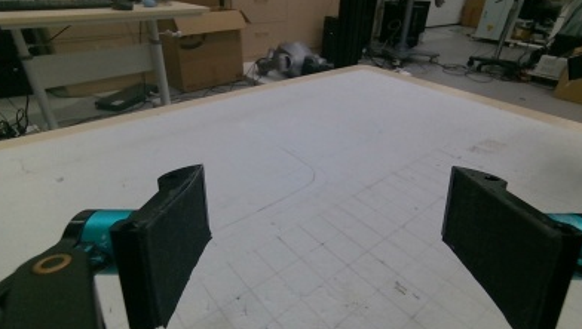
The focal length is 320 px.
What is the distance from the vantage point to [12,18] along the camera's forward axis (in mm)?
1052

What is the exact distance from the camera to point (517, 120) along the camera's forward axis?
0.426 meters

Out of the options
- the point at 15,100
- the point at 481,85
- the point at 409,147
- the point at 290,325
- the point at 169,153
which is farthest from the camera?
the point at 481,85

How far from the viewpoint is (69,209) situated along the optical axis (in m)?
0.245

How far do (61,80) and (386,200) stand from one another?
1.828 meters

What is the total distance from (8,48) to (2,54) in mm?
52

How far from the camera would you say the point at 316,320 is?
0.172 metres

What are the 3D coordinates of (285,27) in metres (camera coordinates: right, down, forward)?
(-0.048, -1.273, 3.000)

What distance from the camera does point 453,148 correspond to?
34.8 centimetres

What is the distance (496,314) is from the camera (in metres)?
0.178

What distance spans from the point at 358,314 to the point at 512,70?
11.736ft

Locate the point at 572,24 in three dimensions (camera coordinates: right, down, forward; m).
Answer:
(2.543, -1.268, 2.887)

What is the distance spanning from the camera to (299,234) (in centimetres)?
22.8

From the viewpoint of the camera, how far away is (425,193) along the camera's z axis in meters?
0.276

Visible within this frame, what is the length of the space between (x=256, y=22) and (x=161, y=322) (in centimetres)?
301.8

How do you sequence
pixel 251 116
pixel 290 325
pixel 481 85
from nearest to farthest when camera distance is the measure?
1. pixel 290 325
2. pixel 251 116
3. pixel 481 85

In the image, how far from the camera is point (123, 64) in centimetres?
173.4

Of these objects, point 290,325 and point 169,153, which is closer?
point 290,325

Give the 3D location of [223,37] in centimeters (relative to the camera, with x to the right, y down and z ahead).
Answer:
(-49.0, -92.1, 235.1)

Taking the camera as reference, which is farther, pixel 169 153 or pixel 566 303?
pixel 169 153

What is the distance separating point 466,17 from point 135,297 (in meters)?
6.078

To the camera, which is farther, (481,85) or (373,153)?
(481,85)

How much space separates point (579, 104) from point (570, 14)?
1.106 m
